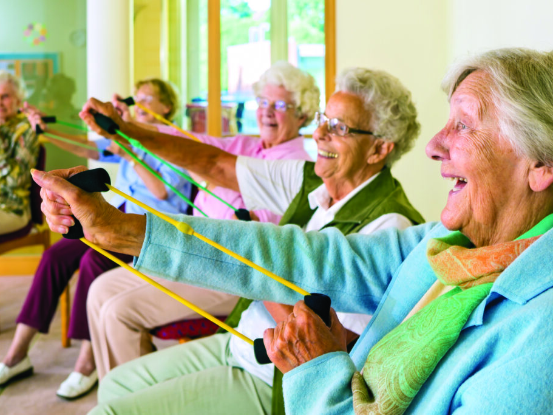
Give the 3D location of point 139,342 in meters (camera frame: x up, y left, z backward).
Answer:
(-0.48, 0.49, -2.14)

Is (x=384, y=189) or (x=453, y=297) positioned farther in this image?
(x=384, y=189)

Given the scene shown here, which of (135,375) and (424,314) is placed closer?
(424,314)

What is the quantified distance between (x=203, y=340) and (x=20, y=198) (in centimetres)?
223

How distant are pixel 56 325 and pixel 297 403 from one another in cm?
293

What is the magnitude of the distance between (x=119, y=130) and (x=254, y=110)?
2.34 m

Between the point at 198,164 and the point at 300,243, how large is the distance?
100 cm

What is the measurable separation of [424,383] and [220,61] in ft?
11.7

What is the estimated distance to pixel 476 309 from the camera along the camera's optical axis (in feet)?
2.88

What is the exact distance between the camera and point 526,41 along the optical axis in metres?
2.04

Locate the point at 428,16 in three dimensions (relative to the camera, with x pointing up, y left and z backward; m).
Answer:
(1.17, -0.93, -3.64)

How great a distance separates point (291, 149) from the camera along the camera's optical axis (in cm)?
261

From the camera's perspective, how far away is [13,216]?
11.2 feet

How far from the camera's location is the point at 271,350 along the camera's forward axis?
3.31 feet

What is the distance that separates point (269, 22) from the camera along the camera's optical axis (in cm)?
421

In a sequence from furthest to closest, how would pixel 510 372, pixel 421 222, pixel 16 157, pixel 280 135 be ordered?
pixel 16 157
pixel 280 135
pixel 421 222
pixel 510 372

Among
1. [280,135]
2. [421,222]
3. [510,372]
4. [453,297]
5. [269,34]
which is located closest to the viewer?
[510,372]

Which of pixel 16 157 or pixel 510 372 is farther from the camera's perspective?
pixel 16 157

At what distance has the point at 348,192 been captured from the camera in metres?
1.81

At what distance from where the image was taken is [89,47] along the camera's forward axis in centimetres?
431

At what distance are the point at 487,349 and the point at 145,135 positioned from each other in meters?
1.55

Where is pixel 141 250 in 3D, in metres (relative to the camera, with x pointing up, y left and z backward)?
(-0.08, 0.26, -1.14)

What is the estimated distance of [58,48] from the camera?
4.60 meters
